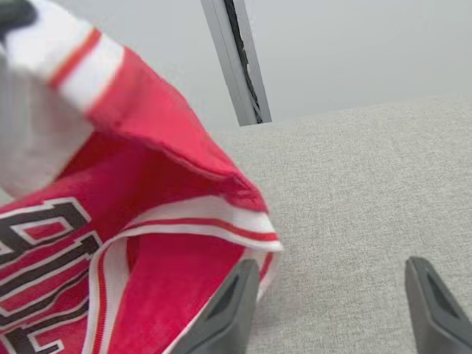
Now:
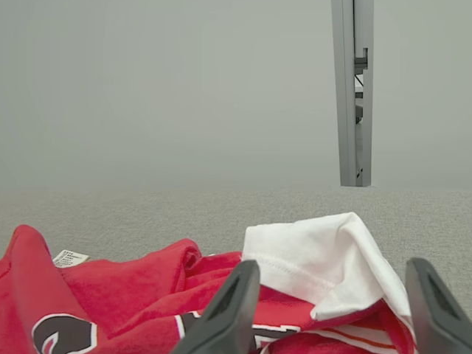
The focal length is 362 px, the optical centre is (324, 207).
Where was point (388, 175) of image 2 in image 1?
[288, 112]
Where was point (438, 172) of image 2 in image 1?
[337, 101]
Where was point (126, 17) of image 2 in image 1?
out of view
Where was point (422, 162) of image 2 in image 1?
[319, 93]
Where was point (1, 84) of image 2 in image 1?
out of view
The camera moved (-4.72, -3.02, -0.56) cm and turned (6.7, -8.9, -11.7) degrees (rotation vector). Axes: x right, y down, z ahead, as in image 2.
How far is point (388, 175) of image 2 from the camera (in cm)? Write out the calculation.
In image 1: (288, 112)
Lens distortion: small
Without the rotation = (288, 112) rotated by (-6.7, 8.9, 11.7) degrees = (360, 156)
Disparity in x = 360 - 388 = -28 px
Pixels from centre = 360 - 324 = 36 px
Depth = (focal length · move right - pixels from centre · move ahead) / disparity = (362 · (-4.72) - 36 · (-0.56)) / (-28) = (-1708.64 - (-20.16)) / (-28) = -1688.48 / (-28) = 60.3 cm
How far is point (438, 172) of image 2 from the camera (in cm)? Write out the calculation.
In image 1: (337, 101)
Lens distortion: small
Without the rotation = (337, 101) rotated by (-6.7, 8.9, 11.7) degrees = (410, 154)
Disparity in x = 410 - 438 = -28 px
Pixels from centre = 410 - 324 = 86 px
Depth = (focal length · move right - pixels from centre · move ahead) / disparity = (362 · (-4.72) - 86 · (-0.56)) / (-28) = (-1708.64 - (-48.16)) / (-28) = -1660.48 / (-28) = 59.3 cm
